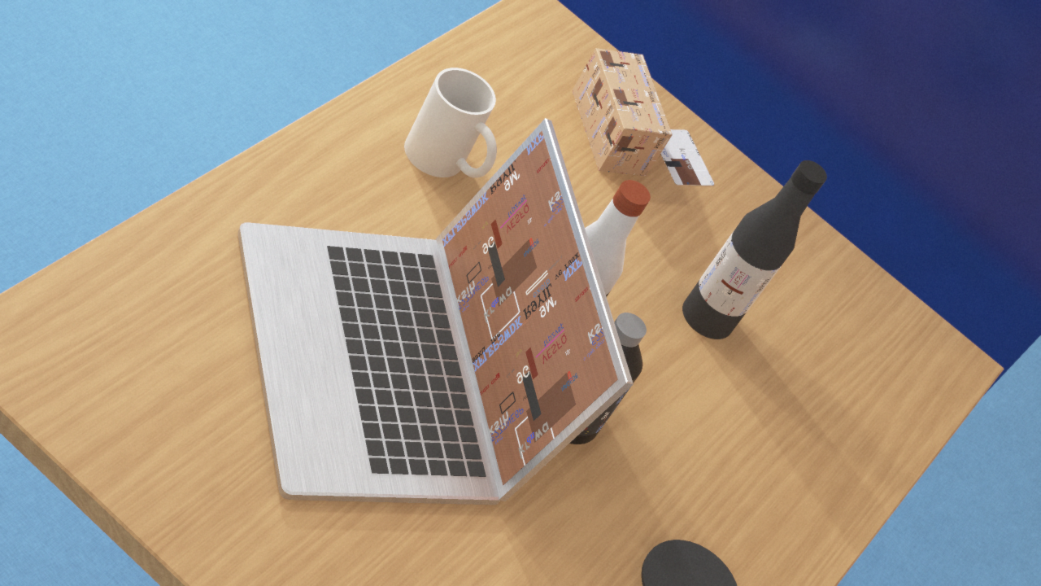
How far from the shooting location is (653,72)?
7.431 ft

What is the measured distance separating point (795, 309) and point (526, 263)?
42.3 centimetres

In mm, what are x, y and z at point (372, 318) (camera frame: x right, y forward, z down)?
(-141, 1705, 24)

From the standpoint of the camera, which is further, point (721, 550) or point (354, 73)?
point (354, 73)

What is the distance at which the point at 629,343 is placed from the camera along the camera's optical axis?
5.362 ft

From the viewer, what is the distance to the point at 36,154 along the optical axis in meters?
2.685

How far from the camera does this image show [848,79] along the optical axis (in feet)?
6.922

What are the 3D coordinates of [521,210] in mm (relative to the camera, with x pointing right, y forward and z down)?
(1, 1698, -78)

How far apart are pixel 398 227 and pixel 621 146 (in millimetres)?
294

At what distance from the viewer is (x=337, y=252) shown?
174.3cm

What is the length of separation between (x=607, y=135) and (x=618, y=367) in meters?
0.505

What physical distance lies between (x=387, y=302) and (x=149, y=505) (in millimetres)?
339

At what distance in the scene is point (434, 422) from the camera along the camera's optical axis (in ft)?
5.424

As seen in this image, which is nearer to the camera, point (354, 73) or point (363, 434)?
point (363, 434)

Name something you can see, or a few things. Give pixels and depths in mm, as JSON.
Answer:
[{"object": "box", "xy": [621, 112], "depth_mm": 1960}, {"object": "card", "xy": [685, 160], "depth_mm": 2062}]

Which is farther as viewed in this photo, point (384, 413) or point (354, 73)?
point (354, 73)

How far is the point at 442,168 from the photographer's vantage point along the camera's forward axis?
1.877 m

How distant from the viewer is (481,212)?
175.3 centimetres
